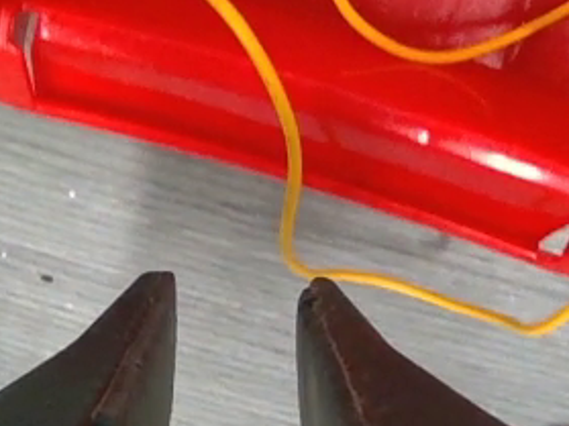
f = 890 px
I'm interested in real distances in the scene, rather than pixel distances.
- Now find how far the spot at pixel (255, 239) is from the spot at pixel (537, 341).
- ~64 mm
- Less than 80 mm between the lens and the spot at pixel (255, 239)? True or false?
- false
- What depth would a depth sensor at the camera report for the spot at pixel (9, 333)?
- ~196 mm
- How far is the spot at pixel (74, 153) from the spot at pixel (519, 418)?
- ~113 mm
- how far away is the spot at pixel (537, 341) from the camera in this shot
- ~192 mm
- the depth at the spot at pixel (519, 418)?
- ~199 mm
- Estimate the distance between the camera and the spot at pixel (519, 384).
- ~196 mm
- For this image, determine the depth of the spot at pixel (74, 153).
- ~181 mm
